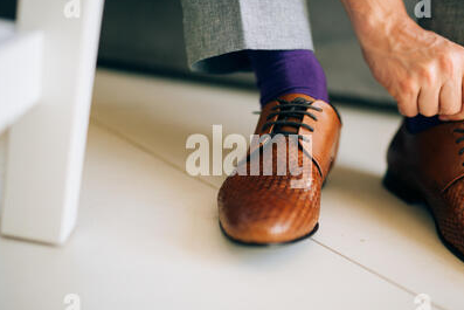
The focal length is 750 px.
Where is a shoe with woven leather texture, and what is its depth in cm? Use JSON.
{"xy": [276, 186], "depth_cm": 74.2}
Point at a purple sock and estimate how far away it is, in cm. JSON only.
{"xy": [288, 74], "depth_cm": 82.8}
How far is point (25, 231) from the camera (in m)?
0.70
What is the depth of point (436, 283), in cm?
72.2
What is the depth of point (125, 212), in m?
0.78
